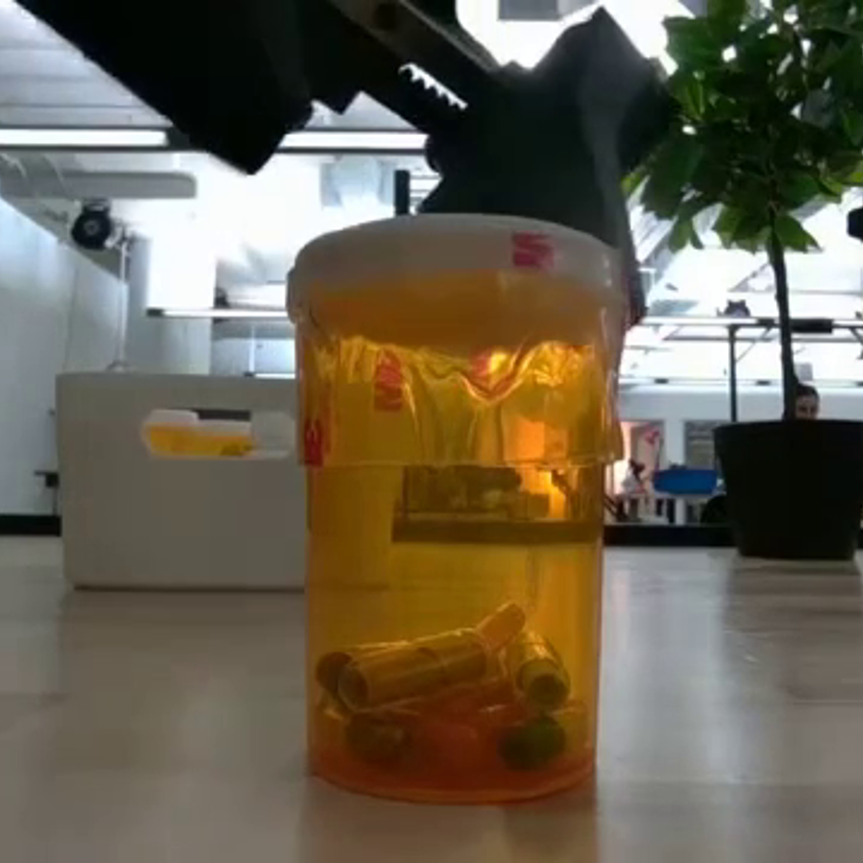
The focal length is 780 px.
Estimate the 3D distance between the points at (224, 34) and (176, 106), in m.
0.011
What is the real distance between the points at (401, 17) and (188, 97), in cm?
8.8
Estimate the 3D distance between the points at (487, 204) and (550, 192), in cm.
1.9
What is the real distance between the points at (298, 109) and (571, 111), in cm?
9.6
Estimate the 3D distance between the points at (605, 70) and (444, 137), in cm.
4.5
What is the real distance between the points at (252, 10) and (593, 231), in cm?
8.1
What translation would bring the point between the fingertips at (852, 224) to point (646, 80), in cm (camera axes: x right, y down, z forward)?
-18.8, 3.7, -26.5
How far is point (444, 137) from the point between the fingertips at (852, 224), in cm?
34.2
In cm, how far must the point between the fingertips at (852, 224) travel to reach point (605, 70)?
34.2
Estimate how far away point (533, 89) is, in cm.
18.3
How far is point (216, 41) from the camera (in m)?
0.090
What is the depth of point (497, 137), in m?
0.183
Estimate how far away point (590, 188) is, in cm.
15.4
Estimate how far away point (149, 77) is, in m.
0.097
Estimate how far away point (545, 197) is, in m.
0.164
